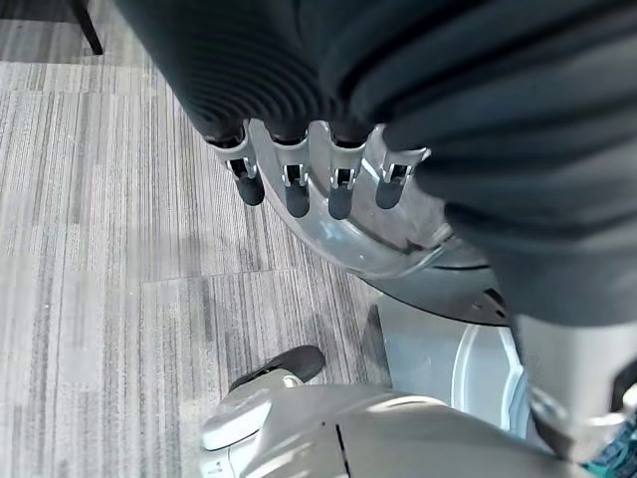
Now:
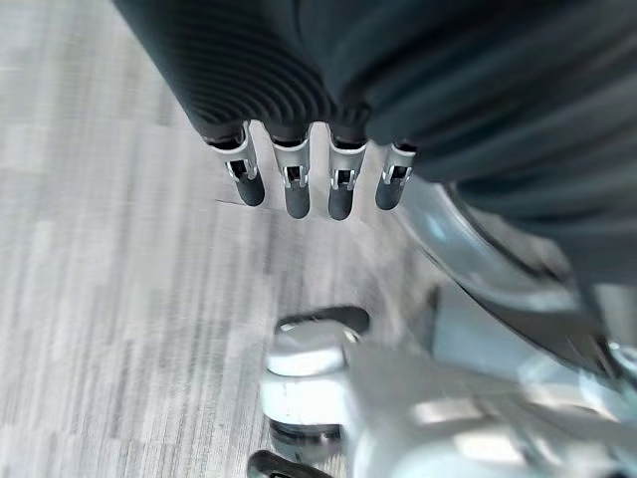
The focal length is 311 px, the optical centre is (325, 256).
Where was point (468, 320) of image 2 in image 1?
[408, 326]
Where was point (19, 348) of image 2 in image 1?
out of view
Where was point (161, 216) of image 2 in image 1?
[81, 312]
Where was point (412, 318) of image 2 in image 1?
[361, 341]
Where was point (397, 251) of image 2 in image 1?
[330, 284]
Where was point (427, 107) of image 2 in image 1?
on the gripper
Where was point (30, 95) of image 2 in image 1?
out of view
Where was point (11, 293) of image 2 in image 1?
out of view
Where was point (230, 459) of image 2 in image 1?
out of view
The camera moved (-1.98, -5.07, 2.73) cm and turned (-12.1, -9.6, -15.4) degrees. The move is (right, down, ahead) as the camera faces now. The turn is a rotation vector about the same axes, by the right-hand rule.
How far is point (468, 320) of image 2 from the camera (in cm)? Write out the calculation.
In image 1: (408, 326)
Lens distortion: small
Without the rotation = (408, 326) rotated by (12.1, 9.6, 15.4) degrees = (449, 289)
Shift in y = 289 - 320 = -31 px
Pixels from centre = 289 - 256 = 33 px
Depth = (focal length * move down - pixels from centre * move ahead) / shift = (311 * (-5.07) - 33 * 2.73) / (-31) = (-1576.77 - 90.09) / (-31) = -1666.86 / (-31) = 53.8 cm
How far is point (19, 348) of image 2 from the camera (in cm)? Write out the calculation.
In image 1: out of view, so can't triangulate
Estimated depth: about 51.6 cm
